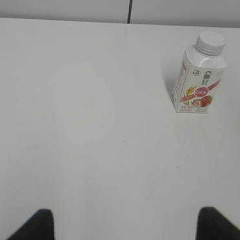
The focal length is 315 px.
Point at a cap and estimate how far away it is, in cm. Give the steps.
Position in the image: (210, 42)
Edges: (197, 38), (223, 47)
Span in pixels = sqrt((223 - 197)^2 + (47 - 38)^2) = 28 px
Real span ≈ 3.4 cm
Depth = focal length * real span / span in pixels = 315 * 3.4 / 28 = 38.2 cm
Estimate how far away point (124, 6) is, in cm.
64.1
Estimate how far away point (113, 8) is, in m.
0.643
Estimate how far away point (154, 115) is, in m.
0.458
